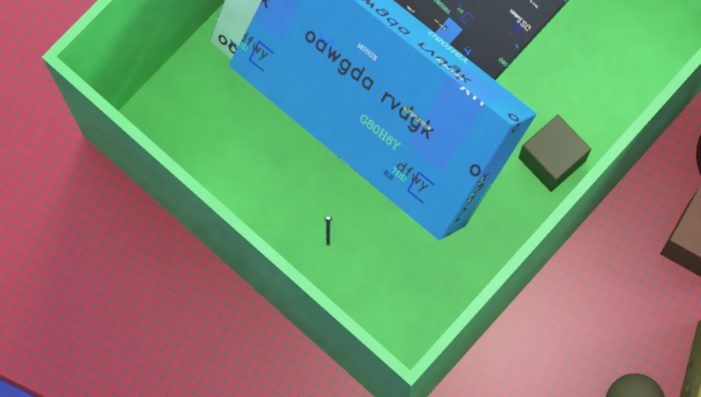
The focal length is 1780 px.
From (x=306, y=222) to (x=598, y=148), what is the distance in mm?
210

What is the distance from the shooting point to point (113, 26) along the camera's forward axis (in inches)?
44.24

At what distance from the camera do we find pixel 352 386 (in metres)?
1.201

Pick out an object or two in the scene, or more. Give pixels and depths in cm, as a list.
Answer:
- box (387, 101): 107.5 cm

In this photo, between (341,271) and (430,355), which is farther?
(341,271)

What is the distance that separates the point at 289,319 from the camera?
1.206m

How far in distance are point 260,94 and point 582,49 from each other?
0.752 ft

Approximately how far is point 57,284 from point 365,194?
220mm

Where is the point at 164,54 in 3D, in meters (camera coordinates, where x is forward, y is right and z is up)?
(1.241, -0.130, 0.101)

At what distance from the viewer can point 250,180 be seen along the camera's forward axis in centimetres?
123.4

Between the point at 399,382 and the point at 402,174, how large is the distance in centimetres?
12.7

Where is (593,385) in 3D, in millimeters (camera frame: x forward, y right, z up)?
(1200, 164, -126)

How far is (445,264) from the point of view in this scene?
1218mm

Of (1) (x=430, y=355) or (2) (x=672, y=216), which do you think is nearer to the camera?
(1) (x=430, y=355)

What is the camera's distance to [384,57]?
1.069 meters

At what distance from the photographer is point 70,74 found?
1.078 meters

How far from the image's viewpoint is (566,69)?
1253 mm

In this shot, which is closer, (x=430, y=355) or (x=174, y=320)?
(x=430, y=355)
